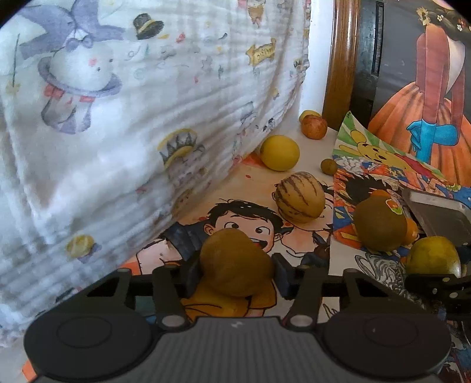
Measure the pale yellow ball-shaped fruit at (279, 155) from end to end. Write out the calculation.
Actual size: about 5.2 cm
Edge pixels: (279, 135), (279, 171)
Apparent size = 171 - 135 = 36 px
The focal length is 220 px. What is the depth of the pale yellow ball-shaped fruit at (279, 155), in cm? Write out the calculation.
Depth = focal length * actual size / apparent size = 220 * 5.2 / 36 = 31.8 cm
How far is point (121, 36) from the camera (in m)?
0.063
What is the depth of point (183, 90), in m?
0.111
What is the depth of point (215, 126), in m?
0.157
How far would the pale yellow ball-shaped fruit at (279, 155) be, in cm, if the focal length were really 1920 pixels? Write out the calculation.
Depth = focal length * actual size / apparent size = 1920 * 5.2 / 36 = 277.3 cm
